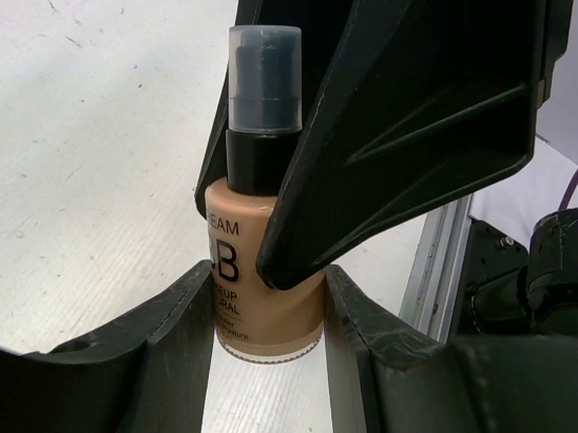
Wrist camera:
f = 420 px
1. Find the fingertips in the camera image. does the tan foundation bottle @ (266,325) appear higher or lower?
Lower
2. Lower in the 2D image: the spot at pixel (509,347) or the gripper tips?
The spot at pixel (509,347)
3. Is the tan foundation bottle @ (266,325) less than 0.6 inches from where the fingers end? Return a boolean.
False
